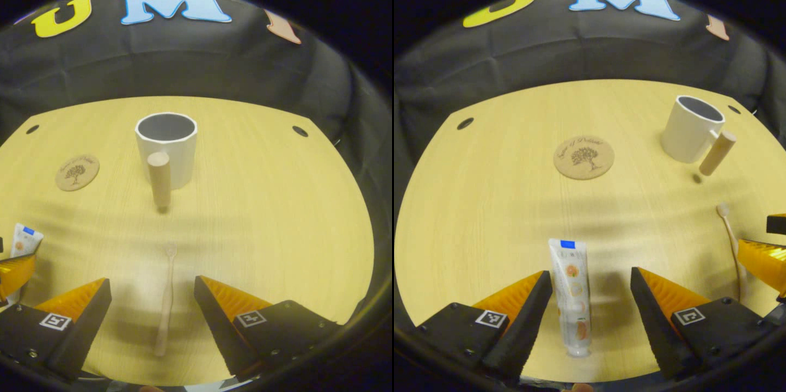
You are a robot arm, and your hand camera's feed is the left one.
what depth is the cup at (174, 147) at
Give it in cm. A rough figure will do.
20 cm, roughly.

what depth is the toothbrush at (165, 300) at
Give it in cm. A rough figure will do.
17 cm, roughly.

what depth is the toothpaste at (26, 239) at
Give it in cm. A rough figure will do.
16 cm, roughly.

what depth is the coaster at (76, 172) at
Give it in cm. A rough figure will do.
26 cm, roughly.

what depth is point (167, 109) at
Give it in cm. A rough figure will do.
43 cm, roughly.

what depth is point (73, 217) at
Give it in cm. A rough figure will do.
22 cm, roughly.

